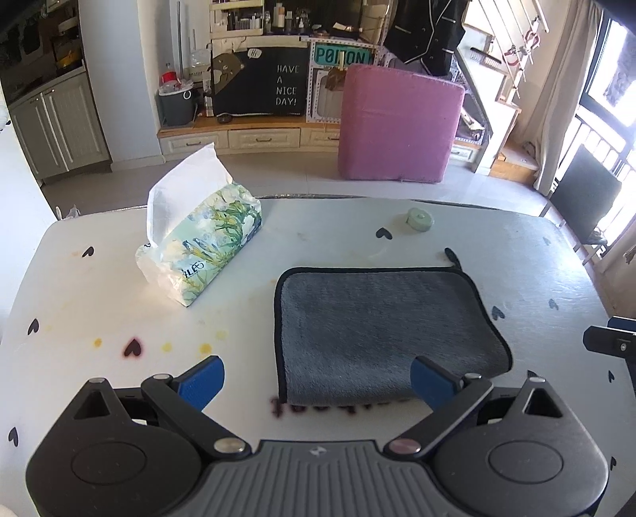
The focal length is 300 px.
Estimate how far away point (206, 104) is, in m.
1.620
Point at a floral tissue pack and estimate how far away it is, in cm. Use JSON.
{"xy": [202, 247], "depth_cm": 33.7}
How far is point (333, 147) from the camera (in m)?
1.868
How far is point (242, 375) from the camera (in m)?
0.319
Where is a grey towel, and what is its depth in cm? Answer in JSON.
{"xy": [382, 330], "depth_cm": 35.6}
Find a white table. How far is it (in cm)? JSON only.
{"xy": [99, 302], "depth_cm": 34.6}
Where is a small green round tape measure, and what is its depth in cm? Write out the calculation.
Pixel: (419, 220)
Opposite edges: (407, 211), (430, 228)
Size in pixels = sqrt((430 - 407)**2 + (228 - 211)**2) = 29 px
Real size ~ 4.9 cm
Distance = focal length * real size / size in pixels = 300 * 4.9 / 29 = 50.7 cm
